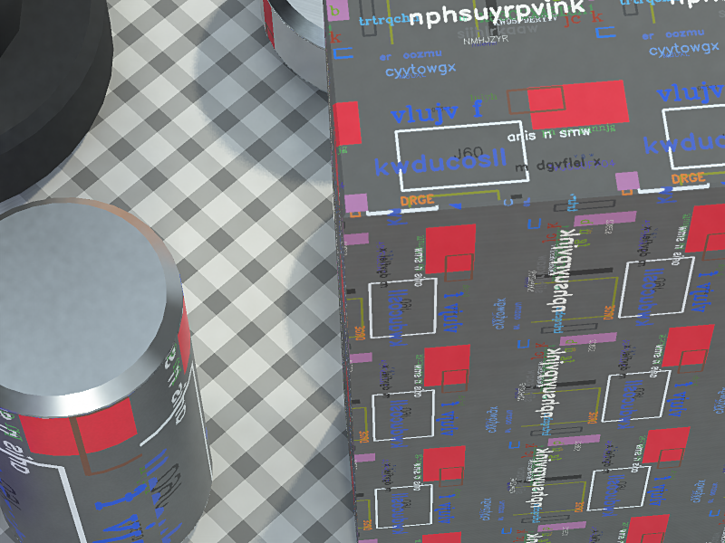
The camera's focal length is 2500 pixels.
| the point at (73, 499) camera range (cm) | 69.8 |
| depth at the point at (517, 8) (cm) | 57.8 |
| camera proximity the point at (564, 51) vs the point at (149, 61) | point at (564, 51) |
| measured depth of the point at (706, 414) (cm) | 66.3 |
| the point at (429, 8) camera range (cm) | 57.8 |
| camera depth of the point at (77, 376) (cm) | 65.1 |
